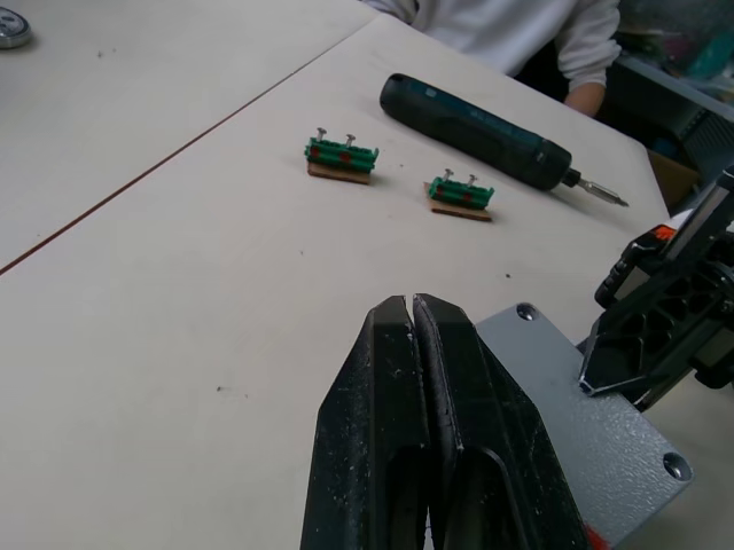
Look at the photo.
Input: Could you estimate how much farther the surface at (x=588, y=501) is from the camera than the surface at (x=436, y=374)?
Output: 5.1 centimetres more distance.
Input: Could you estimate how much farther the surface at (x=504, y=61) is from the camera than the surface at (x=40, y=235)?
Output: 56.4 centimetres more distance.
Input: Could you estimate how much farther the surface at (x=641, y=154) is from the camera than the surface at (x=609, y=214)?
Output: 16.8 centimetres more distance.
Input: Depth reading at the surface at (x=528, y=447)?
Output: It's roughly 6.1 centimetres from the lens.
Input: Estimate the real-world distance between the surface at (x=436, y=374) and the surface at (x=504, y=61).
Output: I get 81.4 centimetres.
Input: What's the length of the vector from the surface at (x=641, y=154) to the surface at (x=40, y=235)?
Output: About 63.2 centimetres apart.
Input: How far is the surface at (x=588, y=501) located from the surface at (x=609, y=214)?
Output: ~34.0 centimetres
